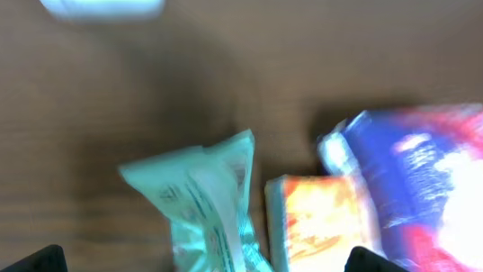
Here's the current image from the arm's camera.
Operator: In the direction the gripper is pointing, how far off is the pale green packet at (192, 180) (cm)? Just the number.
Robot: 6.1
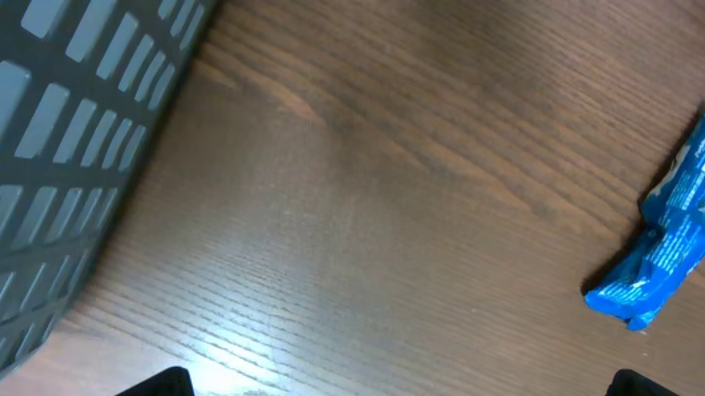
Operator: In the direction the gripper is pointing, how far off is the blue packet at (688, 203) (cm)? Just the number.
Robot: 20.9
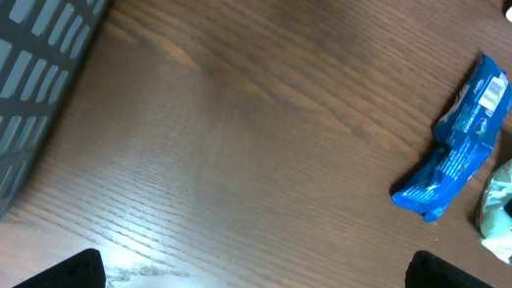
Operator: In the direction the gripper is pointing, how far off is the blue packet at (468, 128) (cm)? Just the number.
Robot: 20.9
